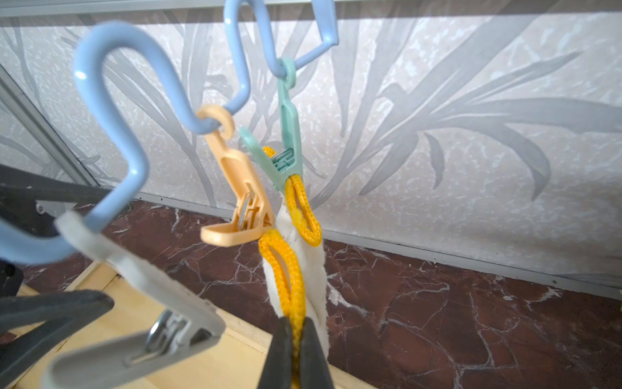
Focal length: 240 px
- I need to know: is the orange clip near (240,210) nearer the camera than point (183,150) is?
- yes
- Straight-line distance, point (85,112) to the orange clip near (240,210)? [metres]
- 0.58m
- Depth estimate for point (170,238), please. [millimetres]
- 502mm
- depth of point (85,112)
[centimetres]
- 47cm
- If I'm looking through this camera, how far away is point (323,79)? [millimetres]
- 327mm
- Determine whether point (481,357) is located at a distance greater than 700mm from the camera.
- no
